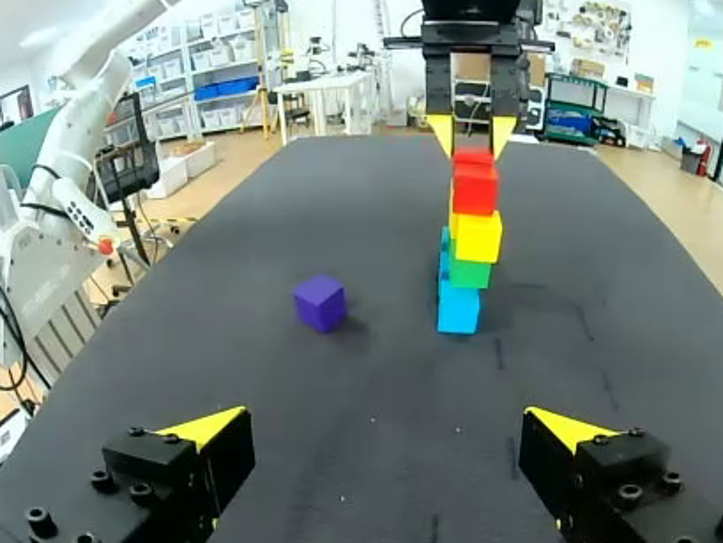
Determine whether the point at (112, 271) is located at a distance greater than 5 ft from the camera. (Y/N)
Y
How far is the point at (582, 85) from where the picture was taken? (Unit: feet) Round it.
12 ft
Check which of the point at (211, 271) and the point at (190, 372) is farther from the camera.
The point at (211, 271)
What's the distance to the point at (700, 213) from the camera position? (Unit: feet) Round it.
7 ft
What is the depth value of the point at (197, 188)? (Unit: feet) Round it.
9 ft
